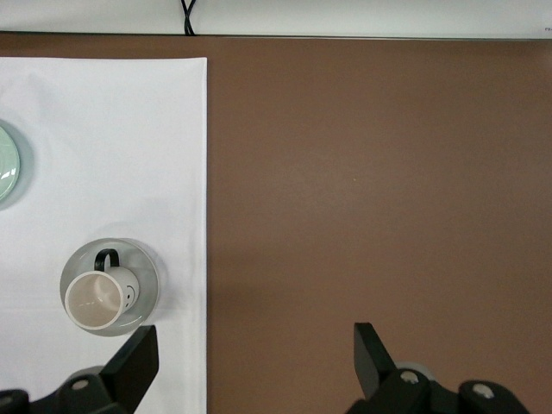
Relative to the camera, the point at (x=290, y=255) sits at a depth of 63.9 cm.
The z-distance from the camera to the point at (x=164, y=385) is 63.1 cm.
The camera depth at the point at (x=272, y=154) is 64.4 cm.
The 3D distance between the point at (x=164, y=385) and the point at (x=329, y=113) comes to 61.2 cm.
The camera is separated from the point at (x=431, y=136) by 64.7 cm.
Seen from the camera, the point at (x=329, y=113) lies at a depth of 64.7 cm.
A string stretched from the point at (x=163, y=207) to the point at (x=431, y=136) would measure 53.7 cm.
